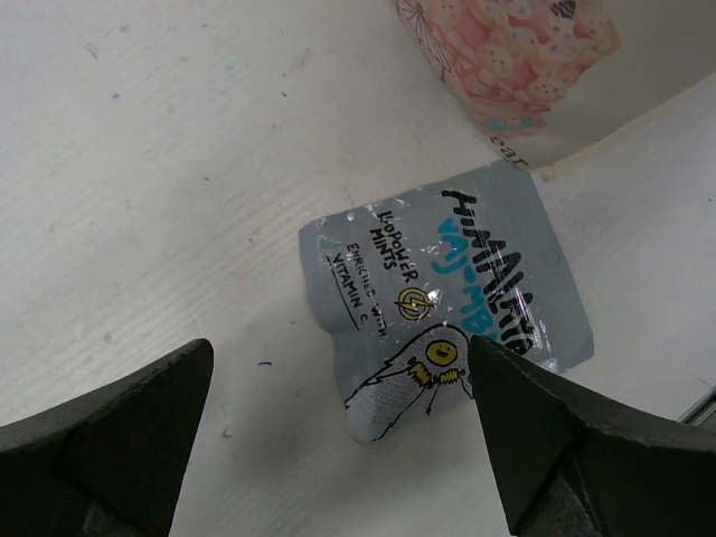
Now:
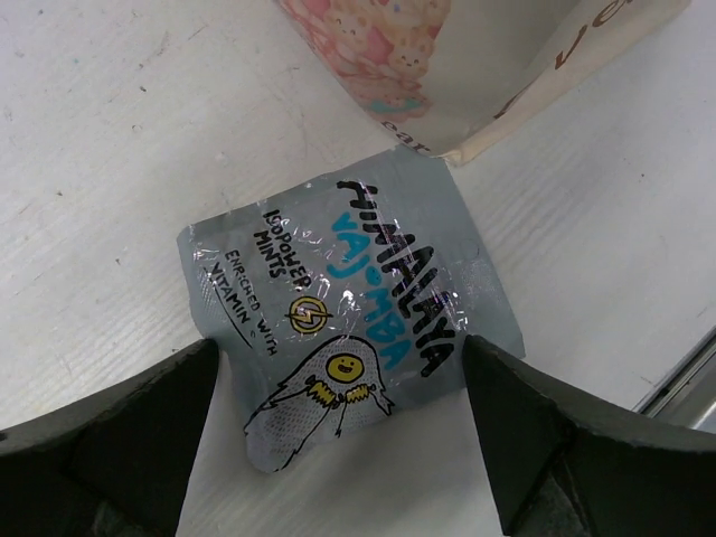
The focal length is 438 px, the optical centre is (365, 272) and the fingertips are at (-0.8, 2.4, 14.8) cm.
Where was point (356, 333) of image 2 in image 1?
[453, 323]
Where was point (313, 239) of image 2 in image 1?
[421, 239]
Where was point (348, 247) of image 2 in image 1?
[450, 248]
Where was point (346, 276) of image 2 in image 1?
[447, 273]
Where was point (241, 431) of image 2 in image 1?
[342, 404]
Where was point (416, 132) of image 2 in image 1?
[521, 148]
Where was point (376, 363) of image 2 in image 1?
[467, 350]
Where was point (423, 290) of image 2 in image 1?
[510, 290]
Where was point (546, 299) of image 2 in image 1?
[616, 304]
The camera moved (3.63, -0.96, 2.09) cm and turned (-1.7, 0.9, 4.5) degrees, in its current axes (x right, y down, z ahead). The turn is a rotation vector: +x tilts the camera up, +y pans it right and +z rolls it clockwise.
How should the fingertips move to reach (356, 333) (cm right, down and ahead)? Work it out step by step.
Same point in image 1: (453, 323)
Lens distortion: small
Without the rotation = (453, 323) rotated by (1.7, -0.9, -4.5) degrees = (449, 303)
Parallax in x = 449 - 356 = 93 px
Pixels from centre = 449 - 365 = 84 px
Depth = (focal length * move right - pixels from centre * move ahead) / parallax = (438 * 3.63 - 84 * 2.09) / 93 = (1589.94 - 175.56) / 93 = 1414.38 / 93 = 15.2 cm
Right of the camera = (x - centre x) * depth / focal length = (356 - 365) * 15.2 / 438 = -0.3 cm
Down from the camera = (y - centre y) * depth / focal length = (333 - 272) * 15.2 / 438 = 2.1 cm
From the fingertips = (right, down, depth) - fingertips = (-0.3, 2.1, 15.2) - (-0.8, 2.4, 14.8) = (0.5, -0.3, 0.4) cm
Would the fingertips close on that exact spot? yes
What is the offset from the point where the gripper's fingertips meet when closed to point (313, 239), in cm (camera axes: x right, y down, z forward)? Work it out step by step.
Same point in image 1: (421, 239)
Lens distortion: small
Without the rotation = (421, 239) rotated by (1.7, -0.9, -4.5) degrees = (411, 222)
Parallax in x = 411 - 313 = 98 px
Pixels from centre = 411 - 365 = 46 px
Depth = (focal length * move right - pixels from centre * move ahead) / parallax = (438 * 3.63 - 46 * 2.09) / 98 = (1589.94 - 96.14) / 98 = 1493.8 / 98 = 15.2 cm
Right of the camera = (x - centre x) * depth / focal length = (313 - 365) * 15.2 / 438 = -1.8 cm
Down from the camera = (y - centre y) * depth / focal length = (239 - 272) * 15.2 / 438 = -1.1 cm
From the fingertips = (right, down, depth) - fingertips = (-1.8, -1.1, 15.2) - (-0.8, 2.4, 14.8) = (-1.0, -3.5, 0.4) cm
Would the fingertips close on that exact spot? no
